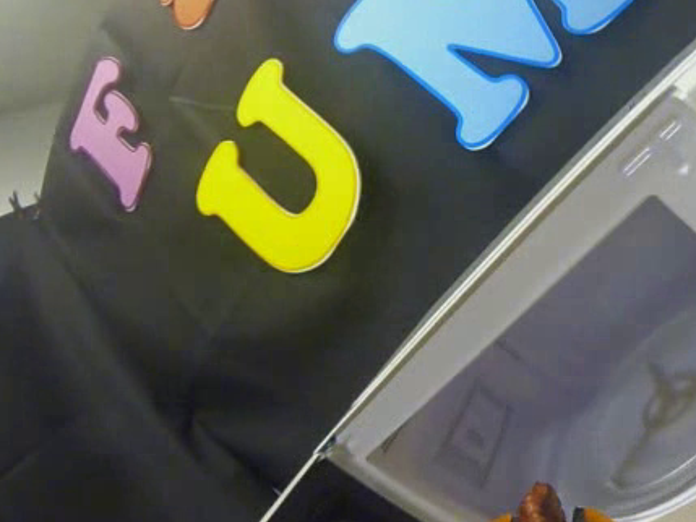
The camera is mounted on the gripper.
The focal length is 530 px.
> What's the camera's distance to the point at <446, 331>? Tell me briefly.
23.2 cm.
> What's the camera's distance to the point at <638, 201>? Tell me briefly.
17.3 cm.
> What's the camera's distance to the point at <416, 94>? Tell me briefly.
65.4 cm.
> What's the camera's distance to the point at <331, 256>? Tell me briefly.
80.1 cm.
> What's the camera's distance to the point at <348, 378>? Tell me briefly.
85.4 cm.
> What's the camera's distance to the point at <148, 341>? Tell me briefly.
108.4 cm.
> How far back from the lens is the point at <279, 459>? Tell me briefly.
98.9 cm, roughly.
> Can you measure the point at <638, 201> to the point at <331, 256>? Tell me briefly.
Estimated: 64.1 cm.
